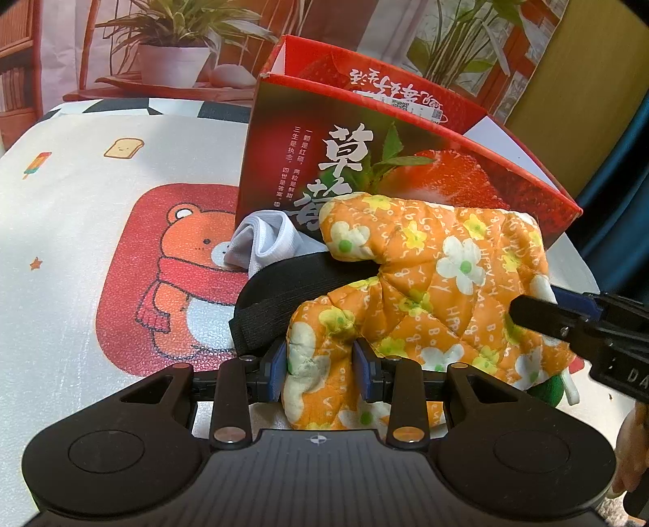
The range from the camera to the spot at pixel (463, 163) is 164 mm.
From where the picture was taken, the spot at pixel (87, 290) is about 147 mm away.
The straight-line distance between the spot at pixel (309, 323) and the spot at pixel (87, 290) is 142 mm.
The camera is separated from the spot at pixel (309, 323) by 127 mm.
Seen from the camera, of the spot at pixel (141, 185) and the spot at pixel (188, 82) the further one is the spot at pixel (188, 82).
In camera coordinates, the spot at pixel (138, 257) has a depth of 175 mm.
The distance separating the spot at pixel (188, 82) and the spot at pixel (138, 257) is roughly 407 mm.
